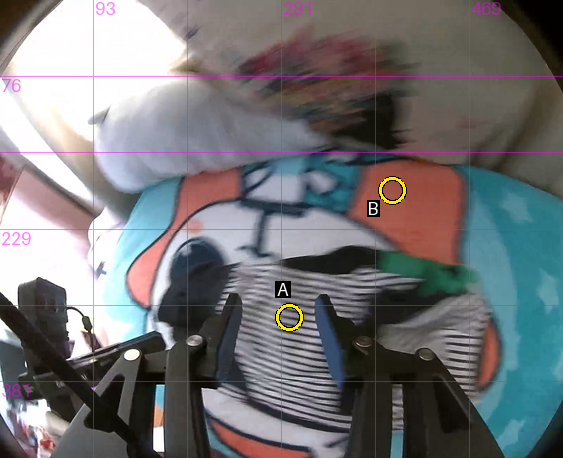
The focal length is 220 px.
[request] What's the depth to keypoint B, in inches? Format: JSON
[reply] {"answer_in": 8.6}
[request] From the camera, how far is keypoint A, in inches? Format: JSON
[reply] {"answer_in": 8.0}
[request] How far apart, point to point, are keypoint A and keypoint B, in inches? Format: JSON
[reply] {"answer_in": 7.1}
